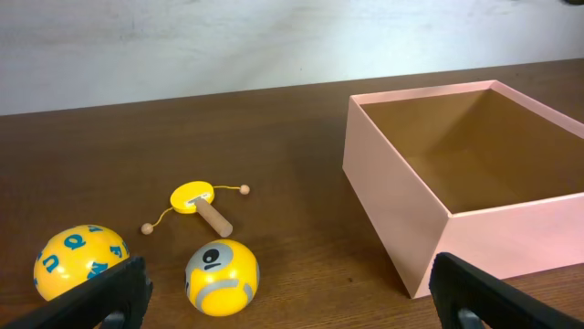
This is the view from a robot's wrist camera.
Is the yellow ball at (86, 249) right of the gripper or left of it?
Left.

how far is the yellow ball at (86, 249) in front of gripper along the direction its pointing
10.1 cm.

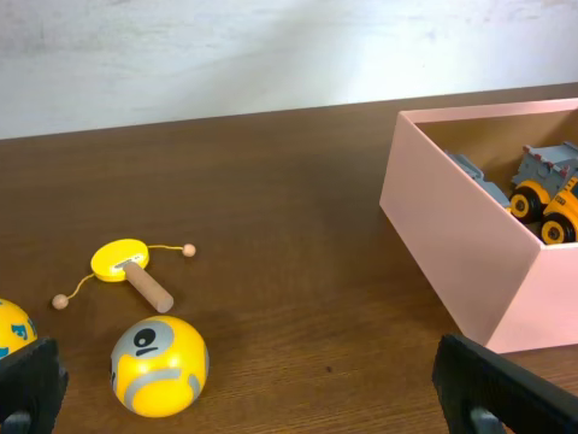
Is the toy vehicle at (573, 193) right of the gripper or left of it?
Right.

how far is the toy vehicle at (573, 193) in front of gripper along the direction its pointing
23.1 cm.

